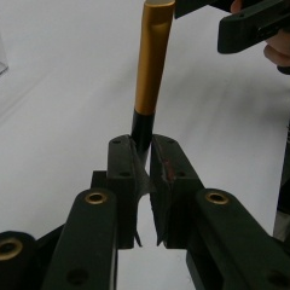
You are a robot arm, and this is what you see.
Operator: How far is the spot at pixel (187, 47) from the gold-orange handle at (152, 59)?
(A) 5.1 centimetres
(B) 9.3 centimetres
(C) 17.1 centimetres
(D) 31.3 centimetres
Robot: D
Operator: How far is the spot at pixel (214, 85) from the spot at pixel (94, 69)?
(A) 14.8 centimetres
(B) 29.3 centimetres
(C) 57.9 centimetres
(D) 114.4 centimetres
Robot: A
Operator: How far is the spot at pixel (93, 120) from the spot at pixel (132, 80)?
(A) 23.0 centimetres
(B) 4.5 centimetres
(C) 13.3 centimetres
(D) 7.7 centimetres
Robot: D
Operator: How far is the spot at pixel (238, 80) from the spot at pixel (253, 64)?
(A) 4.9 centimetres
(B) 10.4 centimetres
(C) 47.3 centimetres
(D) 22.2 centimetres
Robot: A
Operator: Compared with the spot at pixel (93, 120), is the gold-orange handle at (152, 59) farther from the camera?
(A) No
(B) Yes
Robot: A
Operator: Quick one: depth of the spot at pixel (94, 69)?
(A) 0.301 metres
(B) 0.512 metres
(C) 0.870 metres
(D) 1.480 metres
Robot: A
